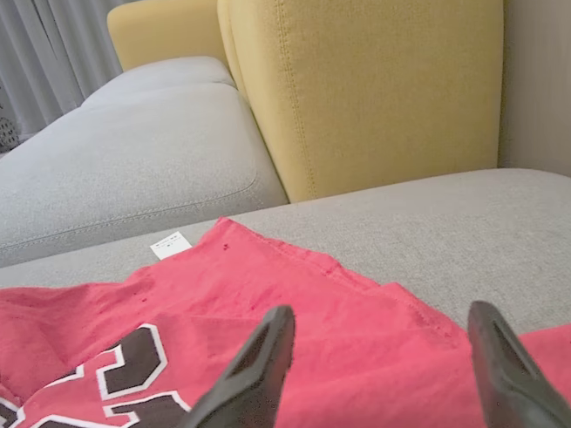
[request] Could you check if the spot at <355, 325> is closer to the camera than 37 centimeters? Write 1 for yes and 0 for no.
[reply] 1
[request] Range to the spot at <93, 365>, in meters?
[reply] 0.206
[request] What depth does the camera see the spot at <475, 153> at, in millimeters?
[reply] 585
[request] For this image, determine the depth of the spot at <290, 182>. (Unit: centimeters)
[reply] 64.9
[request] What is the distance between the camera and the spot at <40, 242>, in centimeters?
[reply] 61.5
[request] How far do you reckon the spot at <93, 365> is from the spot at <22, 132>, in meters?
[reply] 3.880
